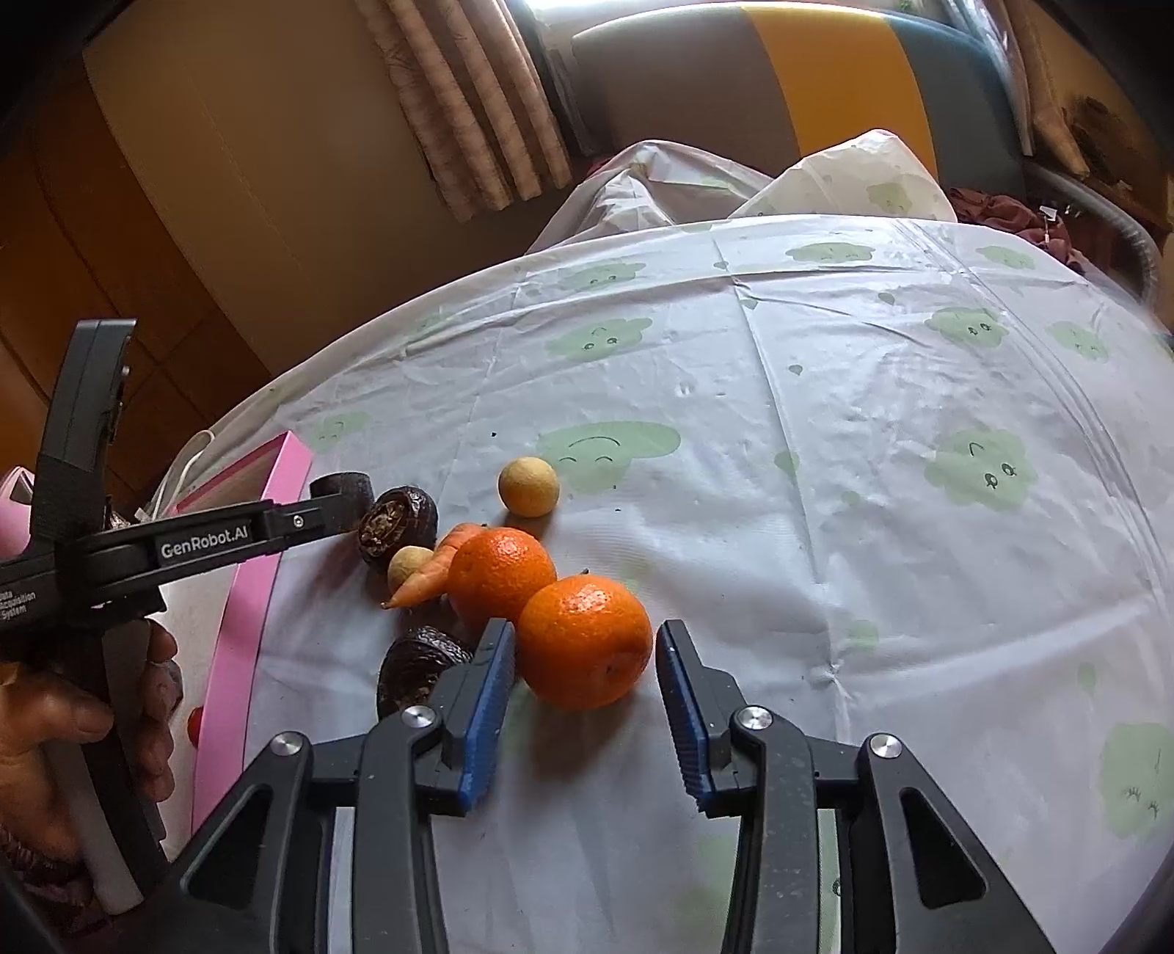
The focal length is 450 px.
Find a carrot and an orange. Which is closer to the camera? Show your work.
Carrot: pixel (425, 584), depth: about 15.5 cm
Orange: pixel (585, 634), depth: about 11.5 cm
Compare the depths: 11.5 < 15.5
Answer: orange
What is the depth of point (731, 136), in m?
0.64
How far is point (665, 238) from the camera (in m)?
0.34
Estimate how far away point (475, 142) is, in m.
0.70
